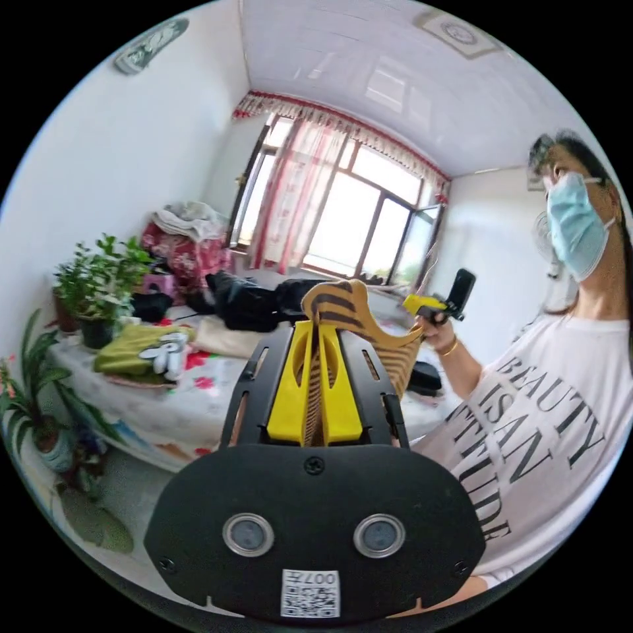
From where this photo was taken, how far away is the surface at column 420, row 180? Report lengths in metres. The surface at column 420, row 180 sits about 2.36 meters away.
Find the depth of the surface at column 240, row 464. Report lengths in metres. I'd say 0.04 meters.
What's the camera's distance to the surface at column 192, row 419? Report lengths in metres. I'd say 0.50 meters.
Find the distance between the surface at column 219, row 172 and the camera. Report lengths in metres. The surface at column 219, row 172 sits about 1.66 meters away.
Out of the surface at column 471, row 299 and the surface at column 233, row 328, which is closer in? The surface at column 233, row 328 is nearer the lens.
distance from camera to the surface at column 263, row 245? Report lengths in metres. I'd estimate 2.11 meters.
I'm wondering how far the surface at column 420, row 180 is from the surface at column 263, row 245. Report lengths in metres. Around 2.85 meters.
